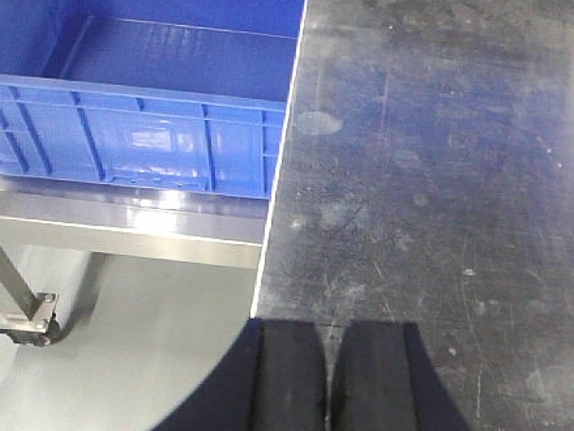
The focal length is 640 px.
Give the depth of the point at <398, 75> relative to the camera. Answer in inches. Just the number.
14.2

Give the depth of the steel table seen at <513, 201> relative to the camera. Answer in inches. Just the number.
12.2

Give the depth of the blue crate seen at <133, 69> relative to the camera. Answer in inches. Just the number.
37.1

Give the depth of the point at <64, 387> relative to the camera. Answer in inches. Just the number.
43.6

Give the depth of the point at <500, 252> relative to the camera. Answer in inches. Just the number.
11.5

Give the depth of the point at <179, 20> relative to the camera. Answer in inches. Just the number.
39.1

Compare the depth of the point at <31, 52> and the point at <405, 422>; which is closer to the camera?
point at <405, 422>

